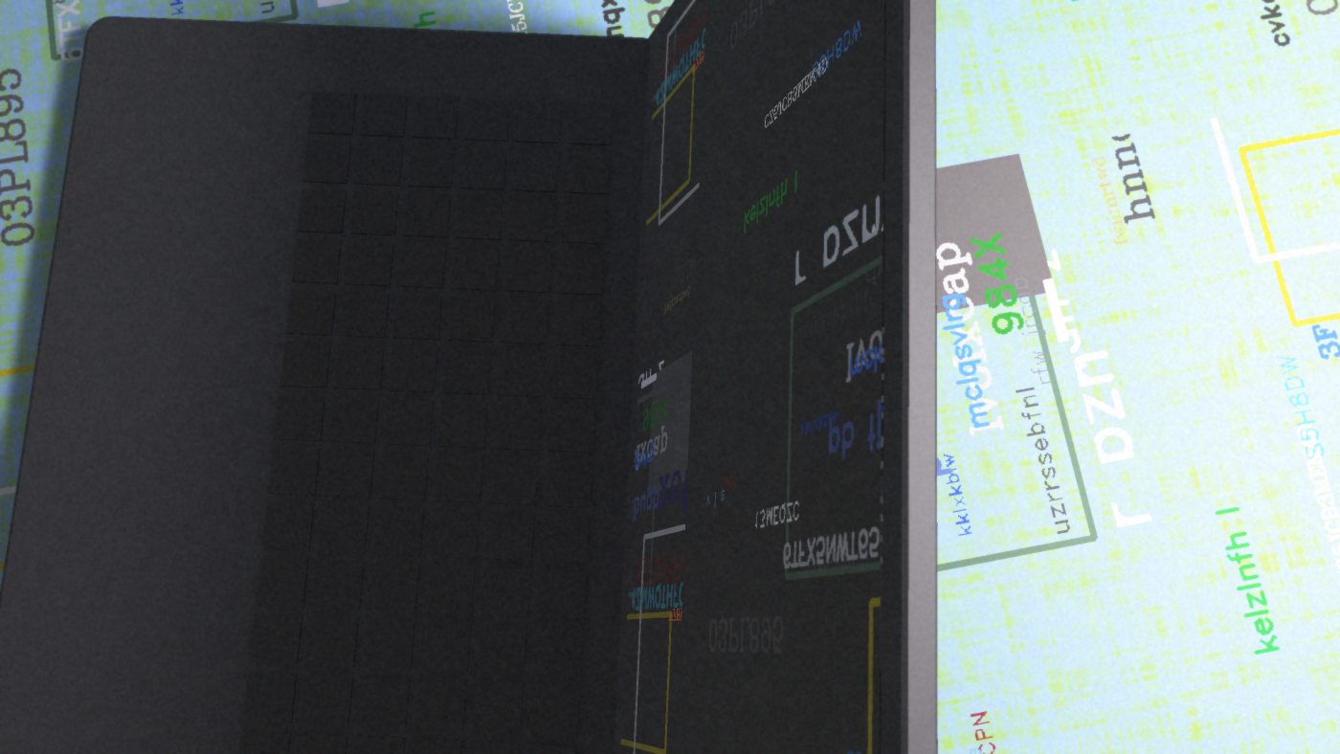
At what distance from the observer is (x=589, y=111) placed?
18.53 inches

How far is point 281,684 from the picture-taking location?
0.426 m

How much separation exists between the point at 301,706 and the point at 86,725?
7.2 centimetres

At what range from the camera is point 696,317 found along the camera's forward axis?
38.9 centimetres

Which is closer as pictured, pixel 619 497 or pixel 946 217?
pixel 619 497

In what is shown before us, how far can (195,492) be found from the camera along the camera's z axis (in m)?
0.441

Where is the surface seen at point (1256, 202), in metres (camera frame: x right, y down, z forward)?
(0.219, -0.065, 0.477)

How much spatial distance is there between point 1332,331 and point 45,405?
1.514 feet

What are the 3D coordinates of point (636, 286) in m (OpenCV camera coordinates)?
(-0.012, -0.032, 0.457)

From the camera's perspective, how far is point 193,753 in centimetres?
42.2

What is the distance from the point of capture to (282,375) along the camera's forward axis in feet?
1.473

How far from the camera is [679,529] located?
0.383 metres

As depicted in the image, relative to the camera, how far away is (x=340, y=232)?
461 millimetres

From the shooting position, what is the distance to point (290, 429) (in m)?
0.445

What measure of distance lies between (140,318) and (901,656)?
32.0 cm

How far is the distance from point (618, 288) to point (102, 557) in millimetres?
199

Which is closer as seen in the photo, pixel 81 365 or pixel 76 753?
pixel 76 753

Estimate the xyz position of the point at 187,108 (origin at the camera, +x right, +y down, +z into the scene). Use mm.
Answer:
(-178, -99, 472)

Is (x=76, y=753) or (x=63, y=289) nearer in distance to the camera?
(x=76, y=753)

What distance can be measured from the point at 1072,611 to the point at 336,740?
254 mm

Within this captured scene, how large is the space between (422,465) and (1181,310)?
0.917ft
